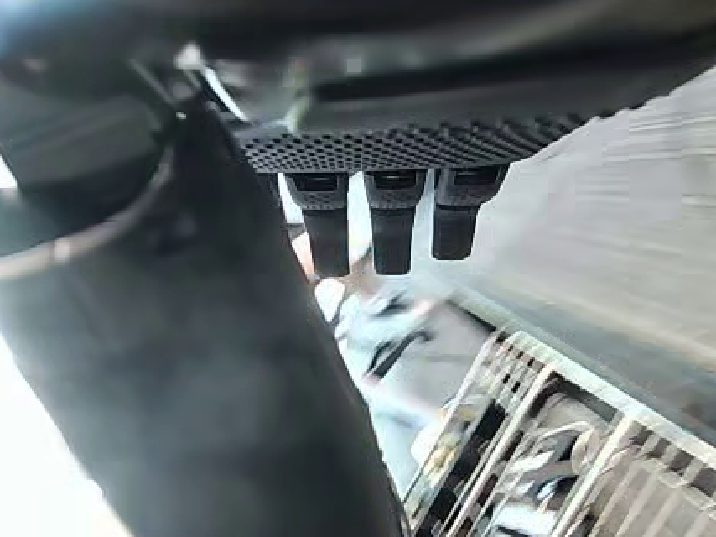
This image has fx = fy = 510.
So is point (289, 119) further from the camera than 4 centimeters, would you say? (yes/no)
yes
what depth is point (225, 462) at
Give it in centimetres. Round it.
6 centimeters
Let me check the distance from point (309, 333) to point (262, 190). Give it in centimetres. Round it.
2 centimeters
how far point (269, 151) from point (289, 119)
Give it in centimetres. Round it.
2 centimeters
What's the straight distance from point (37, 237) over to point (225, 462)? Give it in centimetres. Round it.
3 centimeters
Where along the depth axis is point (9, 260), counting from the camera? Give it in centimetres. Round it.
5 centimeters
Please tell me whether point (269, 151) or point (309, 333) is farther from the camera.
point (269, 151)
